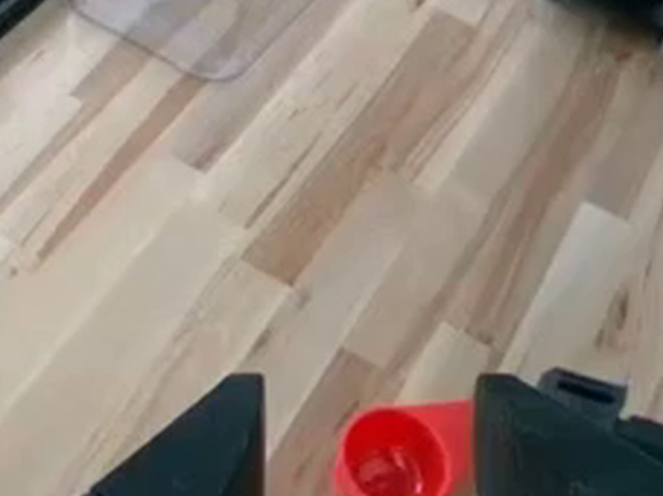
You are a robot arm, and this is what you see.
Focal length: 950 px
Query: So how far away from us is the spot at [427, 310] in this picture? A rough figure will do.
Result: 59 centimetres
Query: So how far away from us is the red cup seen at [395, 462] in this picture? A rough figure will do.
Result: 52 centimetres
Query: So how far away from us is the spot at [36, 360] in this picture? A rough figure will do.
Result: 53 centimetres
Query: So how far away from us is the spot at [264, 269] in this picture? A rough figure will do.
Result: 59 centimetres
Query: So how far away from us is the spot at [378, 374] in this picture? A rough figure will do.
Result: 56 centimetres
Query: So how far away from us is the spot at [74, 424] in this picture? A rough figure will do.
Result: 51 centimetres
